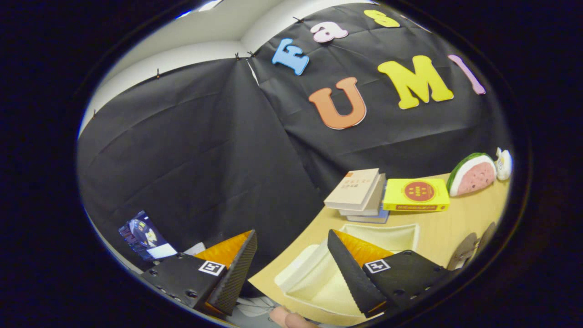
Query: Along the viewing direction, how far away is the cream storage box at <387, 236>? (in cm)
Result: about 25.9 cm
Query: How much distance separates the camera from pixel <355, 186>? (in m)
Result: about 0.584 m
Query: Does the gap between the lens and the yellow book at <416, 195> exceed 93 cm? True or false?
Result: false
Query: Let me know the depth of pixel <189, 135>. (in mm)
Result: about 743 mm
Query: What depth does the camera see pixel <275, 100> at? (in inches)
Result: about 40.7 in
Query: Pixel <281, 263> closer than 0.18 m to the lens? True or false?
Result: false
